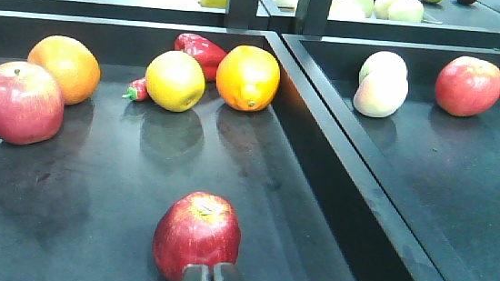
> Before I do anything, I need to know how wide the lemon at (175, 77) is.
84 millimeters
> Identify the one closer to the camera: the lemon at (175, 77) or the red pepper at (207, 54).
The lemon
